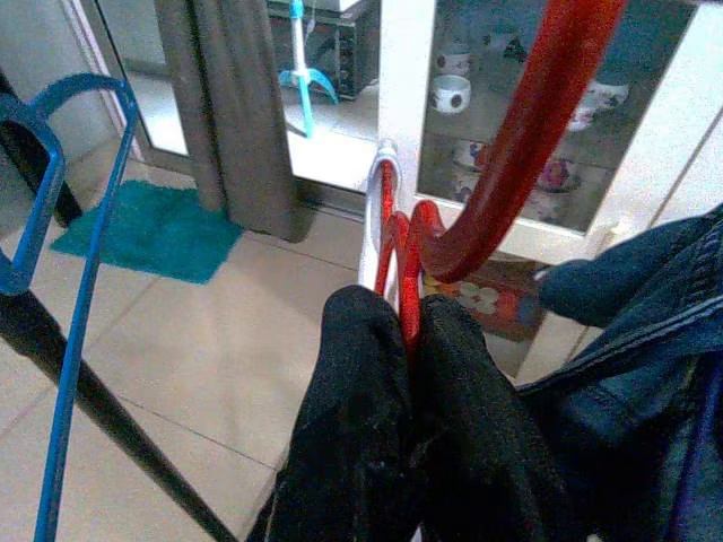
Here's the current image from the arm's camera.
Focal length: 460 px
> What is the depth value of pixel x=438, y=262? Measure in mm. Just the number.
68
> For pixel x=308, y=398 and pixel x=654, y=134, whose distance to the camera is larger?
pixel x=654, y=134
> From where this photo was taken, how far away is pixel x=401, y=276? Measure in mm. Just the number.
93
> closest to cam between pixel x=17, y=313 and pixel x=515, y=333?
pixel x=17, y=313
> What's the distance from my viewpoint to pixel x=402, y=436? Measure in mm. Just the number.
63
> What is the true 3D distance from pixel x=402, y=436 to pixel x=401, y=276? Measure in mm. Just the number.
37
